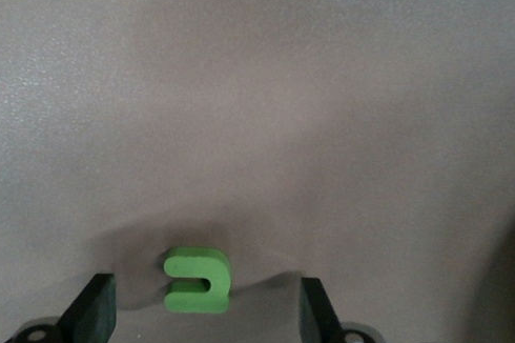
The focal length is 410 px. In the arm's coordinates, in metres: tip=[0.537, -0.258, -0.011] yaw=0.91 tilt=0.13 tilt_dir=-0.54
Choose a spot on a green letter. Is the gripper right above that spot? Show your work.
Green letter: pixel (199, 279)
Going straight down, the gripper lands at: (206, 303)
Error right in the image: about -0.002 m
Error up in the image: about 0.015 m
Image right, in the arm's axes = (cos(yaw), sin(yaw)) = (cos(0.91), sin(0.91)) = (0.614, 0.790)
Image up, in the arm's axes = (-sin(yaw), cos(yaw)) = (-0.790, 0.614)
Move = error right * image right + error up * image up = -0.002 * (0.614, 0.790) + 0.015 * (-0.790, 0.614) = (-0.013, 0.008) m
New position = tip + move = (0.537, -0.258) + (-0.013, 0.008) = (0.524, -0.250) m
Distance to move = sqrt((-0.013)^2 + 0.008^2) = 0.015 m
Lined up (within 0.02 m)? 0.015 < 0.02, so yes
